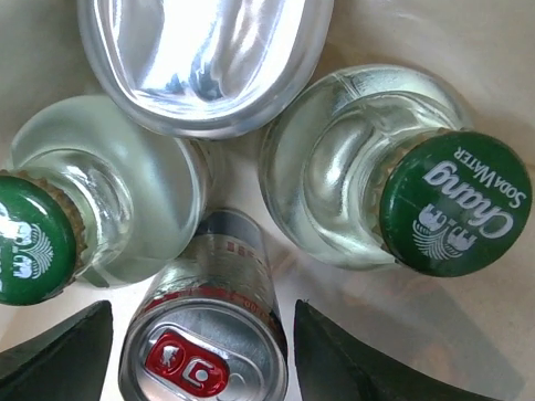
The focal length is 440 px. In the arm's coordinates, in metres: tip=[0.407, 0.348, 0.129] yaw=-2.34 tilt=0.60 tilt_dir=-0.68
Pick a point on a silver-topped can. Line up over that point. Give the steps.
Silver-topped can: at (203, 352)
Spot straight below the gripper: (201, 311)
Gap right in the image ~ 0.003 m
Gap up in the image ~ -0.004 m
Image right, in the arm's axes = (cos(yaw), sin(yaw)) = (cos(-2.34), sin(-2.34)) = (-0.696, -0.718)
Image up, in the arm's axes = (-sin(yaw), cos(yaw)) = (0.718, -0.696)
Move = gap right * image right + gap up * image up = 0.003 * (-0.696, -0.718) + (-0.004) * (0.718, -0.696) = (-0.005, 0.001) m
Goal = tip + move = (0.407, 0.348) + (-0.005, 0.001) = (0.402, 0.349) m
Length of the move = sqrt((-0.005)**2 + 0.001**2) = 0.005 m
Lined up before moving (within 0.02 m)? 0.005 < 0.02, so yes
